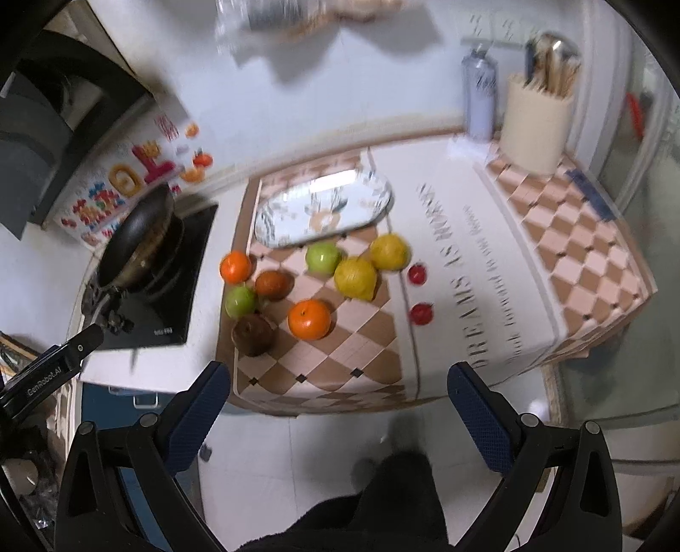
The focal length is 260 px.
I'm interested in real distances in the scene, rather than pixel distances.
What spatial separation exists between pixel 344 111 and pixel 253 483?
1522mm

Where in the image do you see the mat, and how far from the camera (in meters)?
[340,365], 0.362 meters

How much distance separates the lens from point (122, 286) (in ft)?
1.43

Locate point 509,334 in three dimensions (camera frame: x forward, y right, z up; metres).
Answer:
(0.311, 0.242, -0.066)

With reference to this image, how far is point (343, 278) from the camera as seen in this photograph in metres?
0.37

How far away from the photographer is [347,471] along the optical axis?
3.000ft

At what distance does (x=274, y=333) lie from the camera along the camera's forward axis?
41.4cm

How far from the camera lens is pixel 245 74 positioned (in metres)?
0.41

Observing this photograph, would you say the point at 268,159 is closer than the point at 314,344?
No

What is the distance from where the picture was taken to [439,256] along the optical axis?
400 mm

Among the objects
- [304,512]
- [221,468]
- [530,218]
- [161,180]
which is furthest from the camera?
[221,468]

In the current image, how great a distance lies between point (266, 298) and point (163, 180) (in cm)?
57.4

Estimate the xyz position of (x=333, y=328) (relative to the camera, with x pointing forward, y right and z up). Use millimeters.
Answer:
(393, -7, -60)

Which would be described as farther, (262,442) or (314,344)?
(262,442)

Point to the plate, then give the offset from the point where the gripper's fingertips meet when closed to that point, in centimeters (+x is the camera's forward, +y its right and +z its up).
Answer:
[323,212], offset (37.5, -3.0, 18.5)

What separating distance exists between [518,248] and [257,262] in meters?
0.48

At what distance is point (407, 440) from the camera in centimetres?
91.2

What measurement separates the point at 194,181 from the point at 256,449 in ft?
3.89

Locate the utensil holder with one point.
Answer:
(536,123)

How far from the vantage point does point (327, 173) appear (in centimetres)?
57.8
